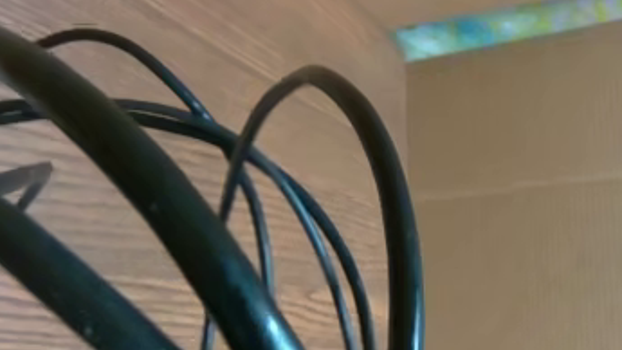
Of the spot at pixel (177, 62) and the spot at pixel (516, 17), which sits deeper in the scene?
The spot at pixel (516, 17)
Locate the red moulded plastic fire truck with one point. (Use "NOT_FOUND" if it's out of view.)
NOT_FOUND
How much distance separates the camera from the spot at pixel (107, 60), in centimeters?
44.1 cm
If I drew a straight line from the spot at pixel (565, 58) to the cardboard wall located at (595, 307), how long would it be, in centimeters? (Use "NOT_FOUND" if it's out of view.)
33.0 cm
